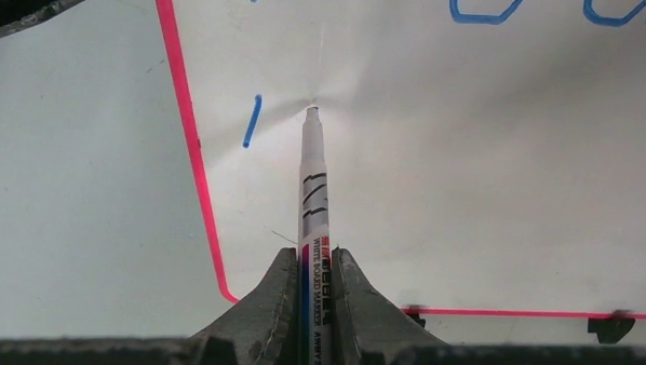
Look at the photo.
**Depth reading at pixel (409, 157) (centimetres)? Answer in JSON.**
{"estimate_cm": 21.7}

**Depth reading at pixel (104, 13) (centimetres)? Answer in JSON.**
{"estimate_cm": 34.0}

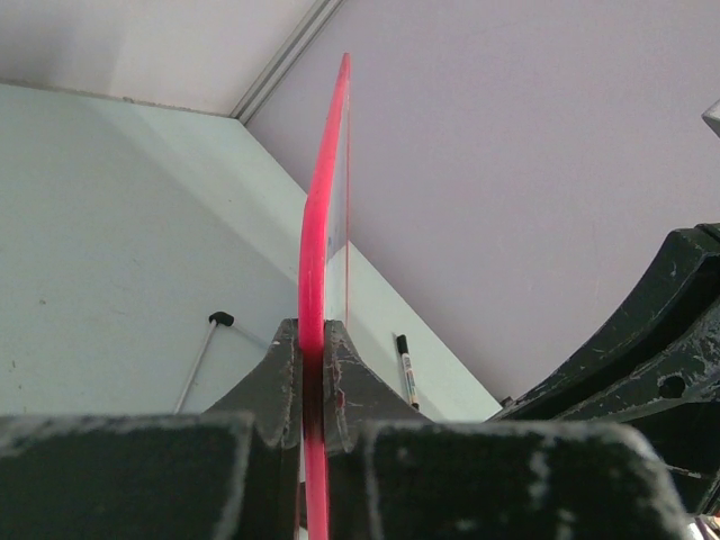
**Depth reading at pixel (381, 24) (centimetres)? Answer in JSON.**
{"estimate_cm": 81.7}

**Depth reading at pixel (57, 306) (centimetres)? Answer in JSON.**
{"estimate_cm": 33.4}

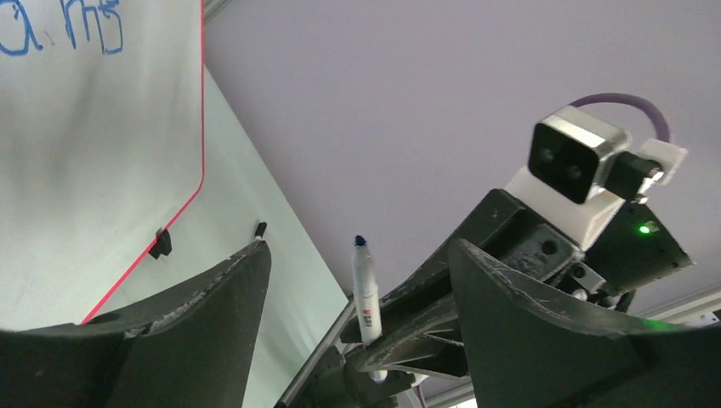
**Depth reading at pixel (229, 153) (centimetres)? Answer in JSON.**
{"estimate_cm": 68.6}

**Depth reading at pixel (444, 162) (centimetres)? Answer in JSON.**
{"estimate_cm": 73.1}

